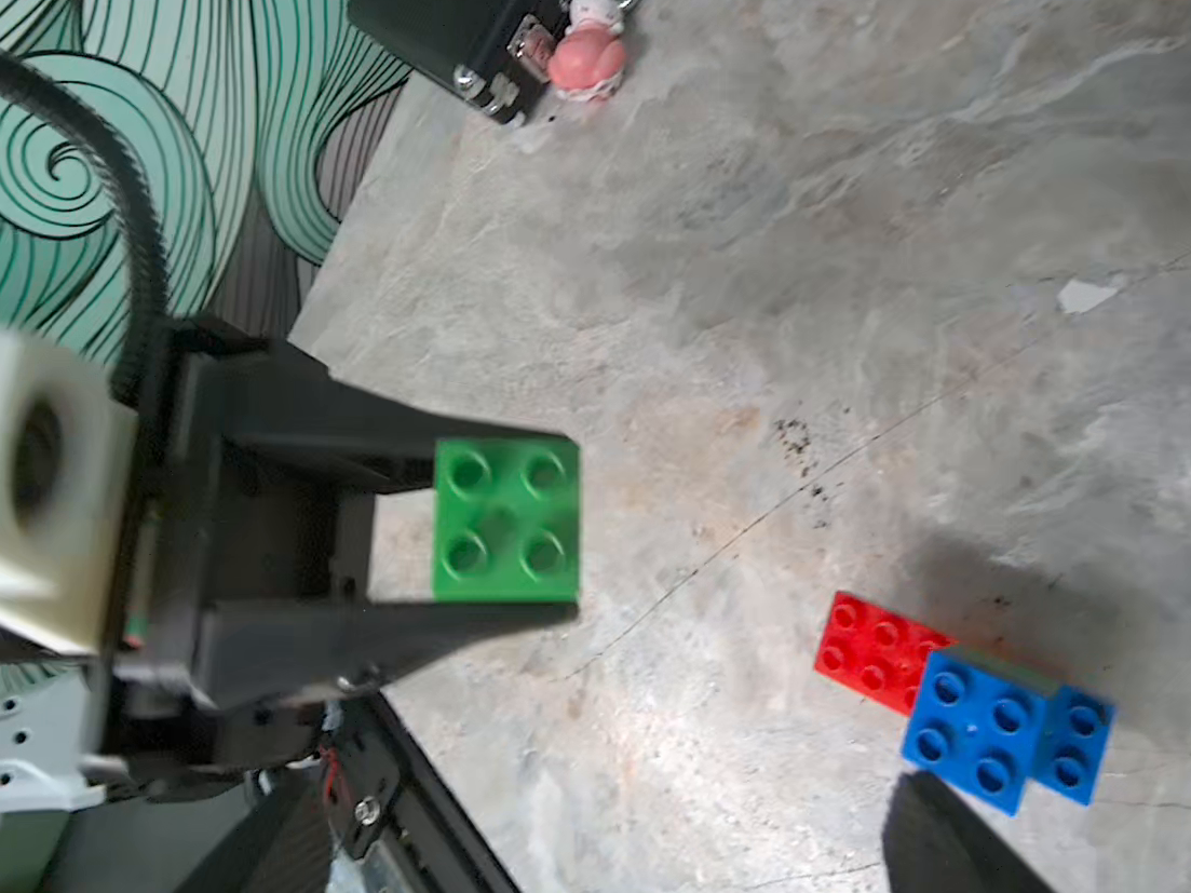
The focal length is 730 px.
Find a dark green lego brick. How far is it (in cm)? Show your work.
Position in the image: (501, 481)
Opposite edges: (435, 519), (578, 519)
Span in pixels = 578 − 435 = 143 px
Physical span ≈ 3.1 cm
Distance = focal length × physical span ÷ span in pixels = 730 × 3.1 ÷ 143 = 15.8 cm
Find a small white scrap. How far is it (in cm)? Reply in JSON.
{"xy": [1078, 296], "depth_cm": 32.3}
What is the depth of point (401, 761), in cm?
47.3
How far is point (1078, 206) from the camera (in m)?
0.33
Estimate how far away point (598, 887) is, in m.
0.38
